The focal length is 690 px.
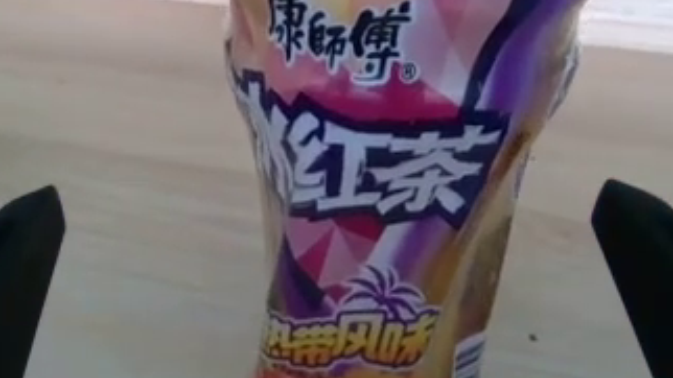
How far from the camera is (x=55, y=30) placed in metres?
0.475

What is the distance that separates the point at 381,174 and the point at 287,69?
0.021 metres

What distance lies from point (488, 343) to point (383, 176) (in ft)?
0.495

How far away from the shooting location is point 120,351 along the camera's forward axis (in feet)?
0.754

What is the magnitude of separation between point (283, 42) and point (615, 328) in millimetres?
197

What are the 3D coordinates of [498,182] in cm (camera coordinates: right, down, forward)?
(2.6, -0.1, 11.5)

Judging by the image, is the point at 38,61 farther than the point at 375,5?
Yes

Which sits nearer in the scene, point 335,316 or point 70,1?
point 335,316

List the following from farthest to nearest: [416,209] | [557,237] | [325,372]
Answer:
[557,237] > [325,372] > [416,209]

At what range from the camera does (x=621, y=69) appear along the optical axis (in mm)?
427

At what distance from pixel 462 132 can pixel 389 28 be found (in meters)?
0.020

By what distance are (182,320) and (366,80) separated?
16.9 cm

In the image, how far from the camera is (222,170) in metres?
0.326

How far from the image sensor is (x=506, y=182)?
118 mm

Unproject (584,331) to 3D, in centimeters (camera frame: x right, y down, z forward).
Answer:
(8.7, 5.1, 24.7)

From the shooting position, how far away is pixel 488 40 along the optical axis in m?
0.095

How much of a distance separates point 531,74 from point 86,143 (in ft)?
0.951

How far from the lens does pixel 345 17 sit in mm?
93

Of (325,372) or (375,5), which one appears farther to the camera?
(325,372)

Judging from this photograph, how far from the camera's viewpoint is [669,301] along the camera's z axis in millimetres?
103

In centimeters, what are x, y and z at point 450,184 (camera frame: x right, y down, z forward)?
(1.8, -0.1, 11.1)

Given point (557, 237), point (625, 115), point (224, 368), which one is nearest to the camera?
point (224, 368)

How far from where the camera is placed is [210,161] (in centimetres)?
33.1
